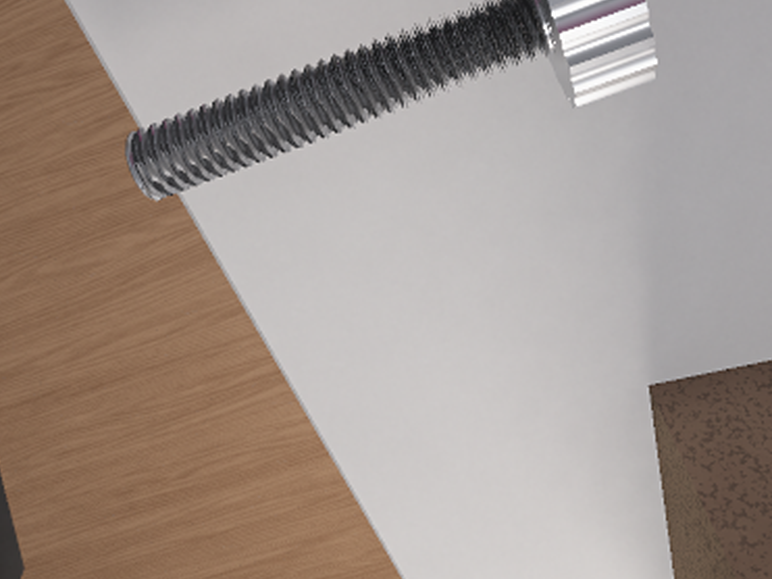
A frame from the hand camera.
To point right at the spot at pixel column 225, row 7, I need to shift 4 centimeters left and 2 centimeters up.
The straight-line distance between the gripper tips and the bolt at column 386, row 76 is 12 centimeters.
